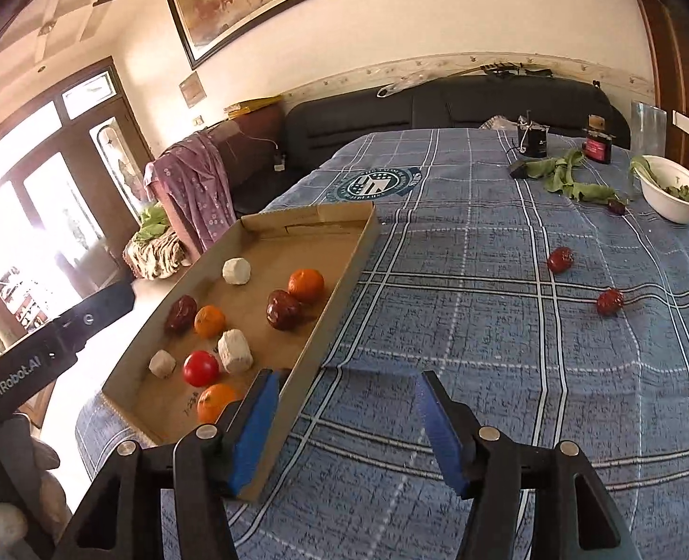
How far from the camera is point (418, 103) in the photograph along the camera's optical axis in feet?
3.771

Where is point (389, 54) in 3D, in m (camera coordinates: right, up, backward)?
(0.240, 1.250, -1.223)

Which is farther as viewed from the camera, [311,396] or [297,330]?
[297,330]

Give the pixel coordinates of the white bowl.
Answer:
(676, 192)

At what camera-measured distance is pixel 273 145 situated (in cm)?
162.1

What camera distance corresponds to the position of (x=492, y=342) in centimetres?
18.5

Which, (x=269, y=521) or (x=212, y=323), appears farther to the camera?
(x=212, y=323)

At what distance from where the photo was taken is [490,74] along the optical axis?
0.964 m

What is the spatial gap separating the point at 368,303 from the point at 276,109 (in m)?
1.898

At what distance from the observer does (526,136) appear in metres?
0.391

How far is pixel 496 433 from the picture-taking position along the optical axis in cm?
6.7

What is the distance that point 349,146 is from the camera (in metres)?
0.638

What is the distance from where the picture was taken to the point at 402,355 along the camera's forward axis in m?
0.200

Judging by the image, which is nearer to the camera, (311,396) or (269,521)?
(269,521)

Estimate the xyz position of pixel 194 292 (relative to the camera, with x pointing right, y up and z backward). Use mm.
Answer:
(-184, -13, -322)

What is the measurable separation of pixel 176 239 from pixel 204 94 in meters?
1.373

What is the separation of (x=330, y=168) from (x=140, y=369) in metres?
0.479

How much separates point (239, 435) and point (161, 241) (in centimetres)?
212.0
